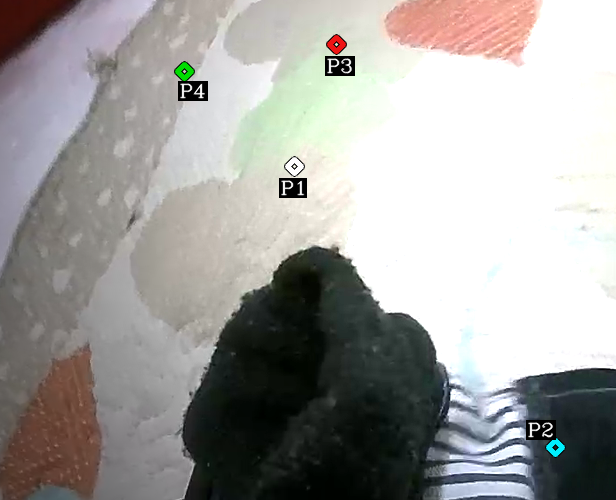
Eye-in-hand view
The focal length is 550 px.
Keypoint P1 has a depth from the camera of 0.273 m.
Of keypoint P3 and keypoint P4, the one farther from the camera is keypoint P4.
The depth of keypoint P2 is 0.138 m.
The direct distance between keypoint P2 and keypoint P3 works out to 0.255 m.
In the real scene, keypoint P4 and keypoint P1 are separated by 0.145 m, point to point.
